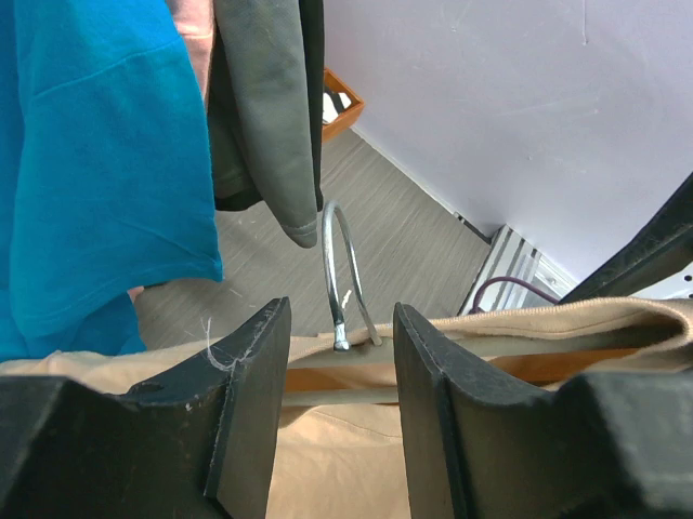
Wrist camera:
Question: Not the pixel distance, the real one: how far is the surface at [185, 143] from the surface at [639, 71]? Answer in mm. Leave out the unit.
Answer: 607

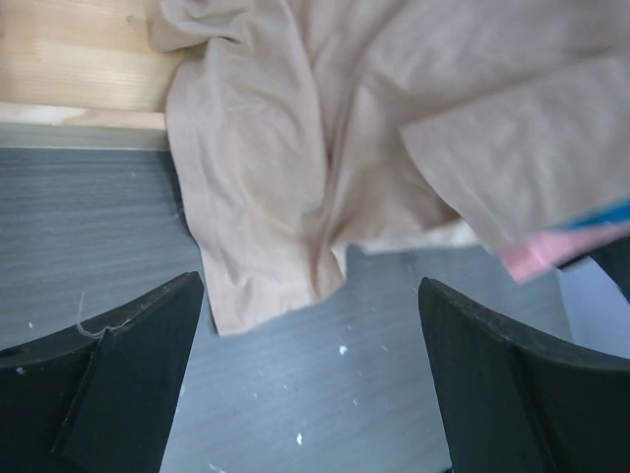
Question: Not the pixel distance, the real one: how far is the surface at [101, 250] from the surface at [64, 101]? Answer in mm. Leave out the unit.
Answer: 139

